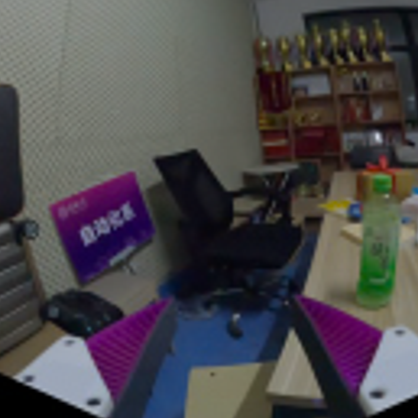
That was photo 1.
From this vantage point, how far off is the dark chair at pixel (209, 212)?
1.67 meters
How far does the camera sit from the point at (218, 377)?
0.65 meters
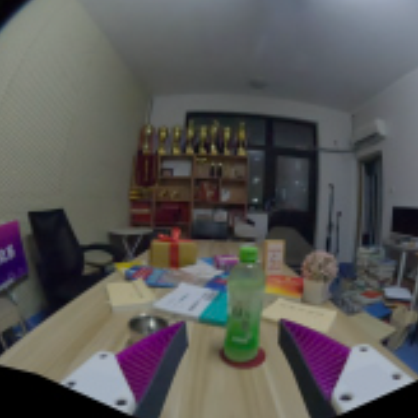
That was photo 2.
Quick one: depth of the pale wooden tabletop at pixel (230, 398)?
0.24 meters
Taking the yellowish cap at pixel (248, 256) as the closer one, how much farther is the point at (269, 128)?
3.17 meters
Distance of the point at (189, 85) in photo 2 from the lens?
3.19 meters
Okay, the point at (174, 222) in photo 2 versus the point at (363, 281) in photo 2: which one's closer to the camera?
the point at (363, 281) in photo 2
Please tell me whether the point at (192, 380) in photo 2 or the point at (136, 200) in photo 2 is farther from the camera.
the point at (136, 200) in photo 2
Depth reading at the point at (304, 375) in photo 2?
0.08 meters
